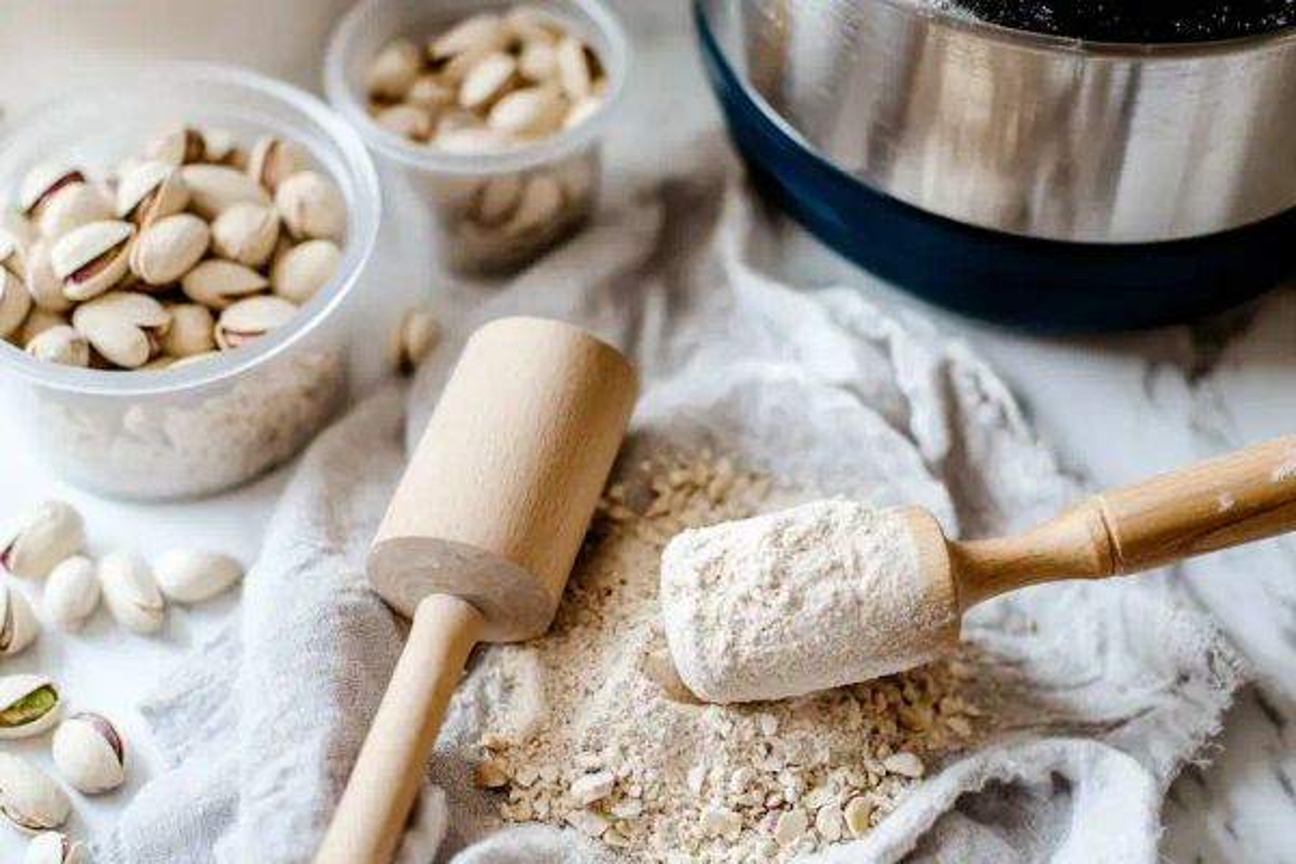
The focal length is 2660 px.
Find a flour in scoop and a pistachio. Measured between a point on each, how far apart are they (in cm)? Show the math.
Flour in scoop: pixel (800, 603), depth ≈ 51.3 cm
Pistachio: pixel (124, 327), depth ≈ 56.4 cm
Gap in the image plane ≈ 15.1 cm
Depth gap = 56.4 - 51.3 = 5.1 cm
Distance = √(gap in the image plane² + depth gap²) = √(15.1² + 5.1²) = 15.9 cm
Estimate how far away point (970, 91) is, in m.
0.53
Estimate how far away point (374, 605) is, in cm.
54.4
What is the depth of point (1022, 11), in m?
0.52
